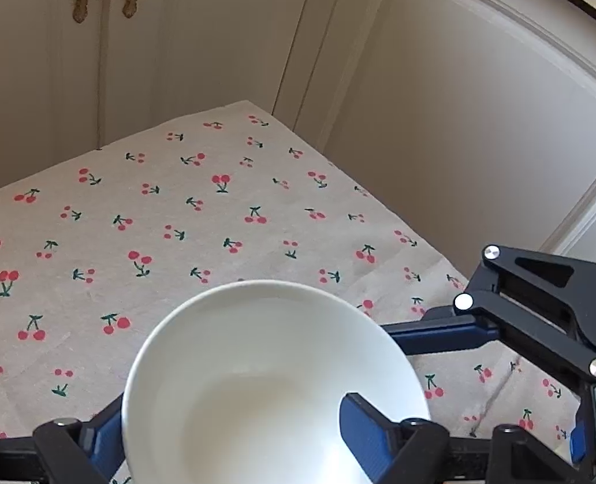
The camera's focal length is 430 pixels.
Prompt: Determine whether the bench at pixel [190, 233] is positioned at a distance of less than 30 centimeters from the camera.
Response: yes

Prompt: What is the depth value of the spot at [280, 126]? Use a full sentence.
Response: From the viewpoint of this photo, the spot at [280, 126] is 35.4 centimeters away.

Prompt: What distance is the spot at [77, 273] from the camera at? Use a full sentence.
Response: By my estimate, the spot at [77, 273] is 20.5 centimeters from the camera.

Prompt: How far is the spot at [514, 149] away from the bench at pixel [190, 233]? Use a full sentence.
Response: A straight line from the spot at [514, 149] to the bench at pixel [190, 233] would be 51.7 centimeters long.

Prompt: How much distance separates the camera from the spot at [224, 433]? Use a full sentence.
Response: The spot at [224, 433] lies at roughly 14.5 centimeters from the camera.

Prompt: Tell me if the spot at [126, 100] is nearer to the camera than 110 centimeters.
Response: yes

Prompt: How far back from the lens is the spot at [509, 75]? Use a full sentence.
Response: The distance between the lens and the spot at [509, 75] is 52.5 centimeters.

Prompt: Would you say the spot at [145, 336] sits under 10 centimeters away from the camera?
Response: no

